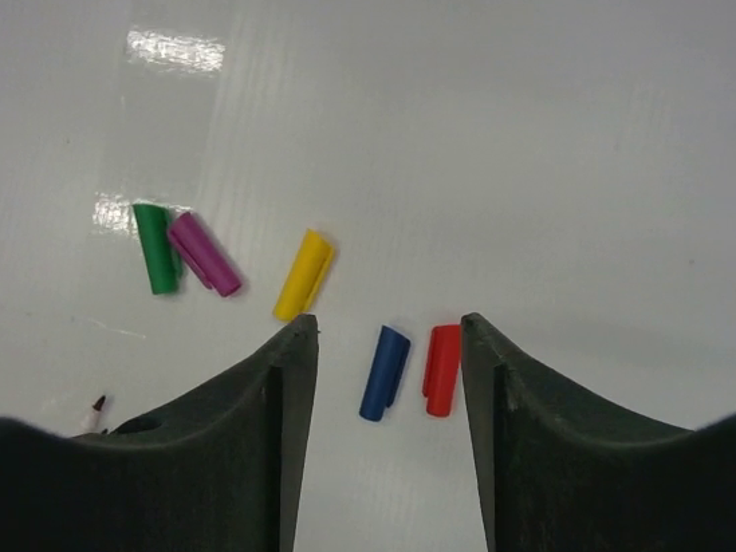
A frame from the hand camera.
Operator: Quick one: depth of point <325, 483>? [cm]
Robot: 24
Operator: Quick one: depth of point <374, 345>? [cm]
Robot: 24
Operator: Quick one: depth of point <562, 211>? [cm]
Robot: 23
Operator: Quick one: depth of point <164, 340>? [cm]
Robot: 25
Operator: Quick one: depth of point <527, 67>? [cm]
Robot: 23
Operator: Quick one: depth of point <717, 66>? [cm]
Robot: 22
